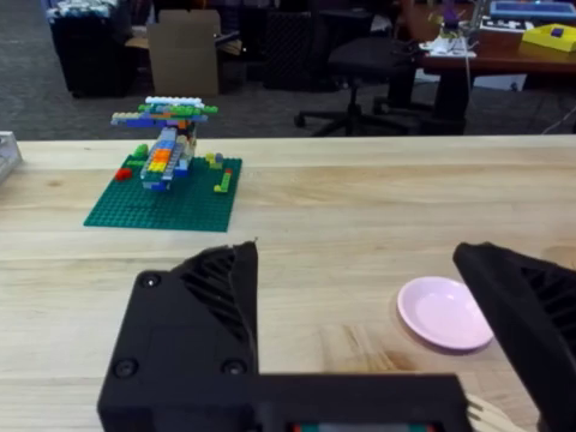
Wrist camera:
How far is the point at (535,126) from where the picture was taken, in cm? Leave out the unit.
268.7
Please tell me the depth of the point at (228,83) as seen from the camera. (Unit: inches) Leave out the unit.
130.0
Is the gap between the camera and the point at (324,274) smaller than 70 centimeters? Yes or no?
yes
